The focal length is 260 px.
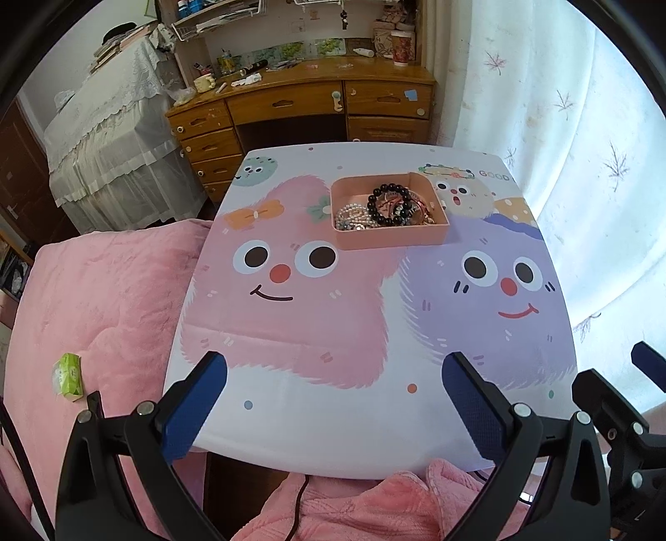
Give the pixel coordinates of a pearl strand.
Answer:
(354, 217)

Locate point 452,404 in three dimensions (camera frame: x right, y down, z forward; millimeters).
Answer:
(154, 156, 275)

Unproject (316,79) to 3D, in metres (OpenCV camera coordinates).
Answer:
(-0.058, -0.753, 0.731)

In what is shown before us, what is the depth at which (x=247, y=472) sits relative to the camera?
71.9 centimetres

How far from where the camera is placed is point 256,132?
1056mm

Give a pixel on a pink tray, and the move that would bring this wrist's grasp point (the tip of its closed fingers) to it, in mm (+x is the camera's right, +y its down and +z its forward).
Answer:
[391,242], offset (94, -96, 256)

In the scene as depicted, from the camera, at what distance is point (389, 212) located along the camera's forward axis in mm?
400

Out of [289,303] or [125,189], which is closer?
[289,303]

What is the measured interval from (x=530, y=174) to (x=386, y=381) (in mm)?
515

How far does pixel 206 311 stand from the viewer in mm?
375

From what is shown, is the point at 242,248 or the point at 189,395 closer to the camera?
the point at 189,395

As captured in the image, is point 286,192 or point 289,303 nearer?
point 289,303

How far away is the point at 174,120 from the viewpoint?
0.853 metres

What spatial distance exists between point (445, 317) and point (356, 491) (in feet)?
0.864

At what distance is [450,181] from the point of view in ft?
1.526

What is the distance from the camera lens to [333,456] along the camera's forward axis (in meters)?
0.261

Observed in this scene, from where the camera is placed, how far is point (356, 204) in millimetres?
438

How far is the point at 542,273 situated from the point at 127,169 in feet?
5.700

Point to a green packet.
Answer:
(69,375)

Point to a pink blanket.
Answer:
(96, 300)

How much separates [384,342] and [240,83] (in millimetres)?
1130

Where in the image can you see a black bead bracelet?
(389, 204)

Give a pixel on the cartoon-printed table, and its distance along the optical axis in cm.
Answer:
(333, 425), 28.1 cm
